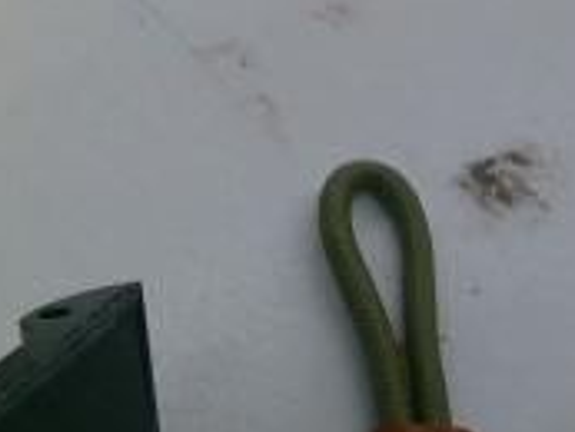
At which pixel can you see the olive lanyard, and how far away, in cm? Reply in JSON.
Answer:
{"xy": [387, 290], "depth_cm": 15.9}

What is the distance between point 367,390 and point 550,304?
0.047 m

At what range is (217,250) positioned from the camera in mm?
166

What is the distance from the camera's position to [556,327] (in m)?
0.152

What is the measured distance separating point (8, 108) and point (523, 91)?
5.19 inches

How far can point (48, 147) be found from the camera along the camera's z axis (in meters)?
0.184

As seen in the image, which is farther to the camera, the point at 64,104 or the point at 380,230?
the point at 64,104

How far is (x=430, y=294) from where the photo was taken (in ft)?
0.509

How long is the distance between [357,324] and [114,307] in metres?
0.070

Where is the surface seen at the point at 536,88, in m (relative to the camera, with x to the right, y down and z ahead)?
(0.070, -0.036, 0.196)

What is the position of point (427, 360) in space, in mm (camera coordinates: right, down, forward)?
(29, 30, 144)

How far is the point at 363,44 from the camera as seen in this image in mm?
206

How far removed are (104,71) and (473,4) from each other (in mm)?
107

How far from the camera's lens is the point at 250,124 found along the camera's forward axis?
18.8 centimetres

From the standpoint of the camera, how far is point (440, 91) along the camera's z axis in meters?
0.195

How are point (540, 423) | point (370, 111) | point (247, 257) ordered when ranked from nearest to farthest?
1. point (540, 423)
2. point (247, 257)
3. point (370, 111)

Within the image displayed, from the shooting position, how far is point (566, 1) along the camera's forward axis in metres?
0.218

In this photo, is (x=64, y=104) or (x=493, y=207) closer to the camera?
(x=493, y=207)
